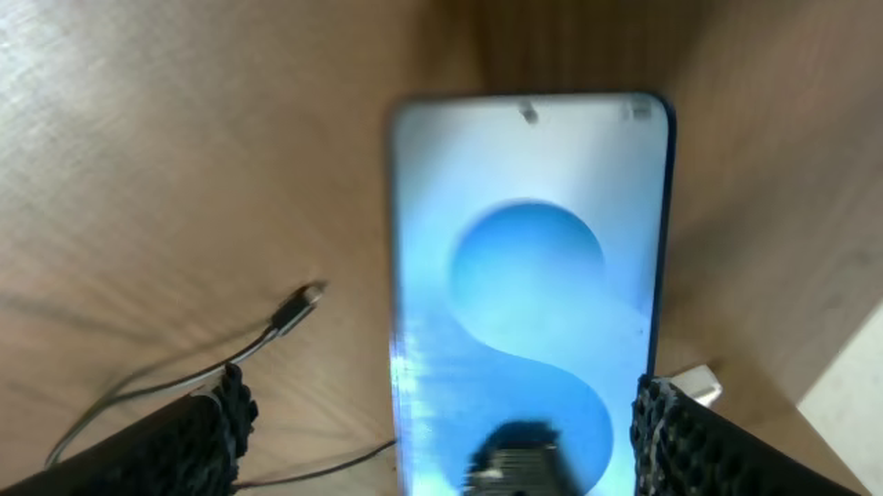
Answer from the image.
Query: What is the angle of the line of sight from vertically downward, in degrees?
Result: 49
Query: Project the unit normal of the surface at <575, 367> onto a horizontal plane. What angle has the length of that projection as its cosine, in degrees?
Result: 55
